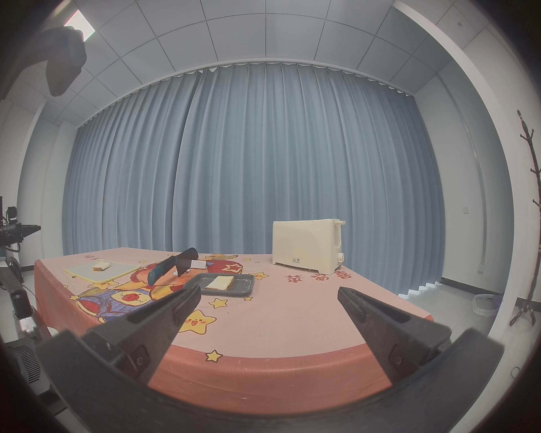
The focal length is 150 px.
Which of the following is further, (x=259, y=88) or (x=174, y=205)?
(x=259, y=88)

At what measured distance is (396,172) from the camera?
1.228 m

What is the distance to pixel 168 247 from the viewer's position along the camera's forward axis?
117.1 centimetres

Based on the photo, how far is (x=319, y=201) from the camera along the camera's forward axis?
4.022ft

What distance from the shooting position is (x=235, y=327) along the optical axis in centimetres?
18.2

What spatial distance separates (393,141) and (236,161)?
5.728 ft

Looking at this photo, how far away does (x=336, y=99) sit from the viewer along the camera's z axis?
1.269 metres

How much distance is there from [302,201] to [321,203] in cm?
16.9

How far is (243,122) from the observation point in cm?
124.7

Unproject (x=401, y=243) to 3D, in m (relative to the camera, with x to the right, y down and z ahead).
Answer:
(1.376, 0.278, 1.197)

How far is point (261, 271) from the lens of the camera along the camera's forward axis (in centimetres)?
44.5

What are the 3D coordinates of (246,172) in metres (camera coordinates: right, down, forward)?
(-0.204, -0.384, 1.229)

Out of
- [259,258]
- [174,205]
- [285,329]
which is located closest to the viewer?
[285,329]

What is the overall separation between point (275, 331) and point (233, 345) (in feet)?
0.203

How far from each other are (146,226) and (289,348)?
65.02 inches

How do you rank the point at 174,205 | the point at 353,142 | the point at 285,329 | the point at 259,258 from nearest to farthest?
the point at 285,329 < the point at 259,258 < the point at 174,205 < the point at 353,142

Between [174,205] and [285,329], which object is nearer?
[285,329]

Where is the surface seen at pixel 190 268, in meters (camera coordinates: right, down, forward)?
(-0.272, 0.178, 0.452)

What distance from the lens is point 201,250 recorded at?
120.0 centimetres

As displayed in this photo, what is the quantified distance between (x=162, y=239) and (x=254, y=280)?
4.126ft

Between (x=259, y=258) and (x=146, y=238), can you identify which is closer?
(x=259, y=258)

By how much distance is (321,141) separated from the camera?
1253 millimetres

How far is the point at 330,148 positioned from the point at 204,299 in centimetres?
145.2
